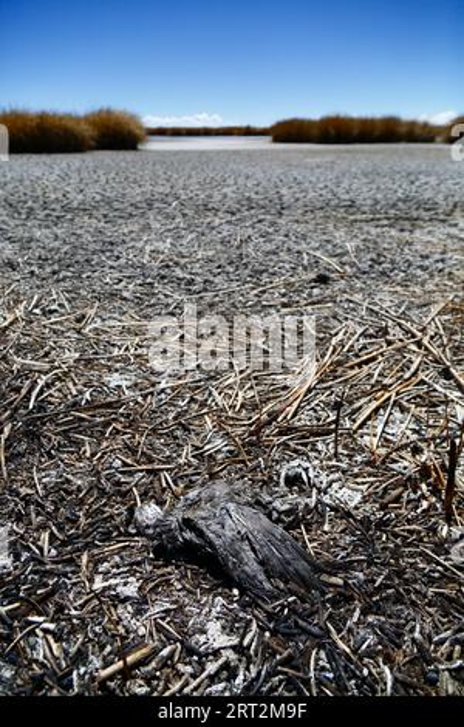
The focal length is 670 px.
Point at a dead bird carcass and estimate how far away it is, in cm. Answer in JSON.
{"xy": [232, 542], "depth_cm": 92.6}
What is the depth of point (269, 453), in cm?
100.0
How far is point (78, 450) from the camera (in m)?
1.004
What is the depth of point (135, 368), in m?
1.088
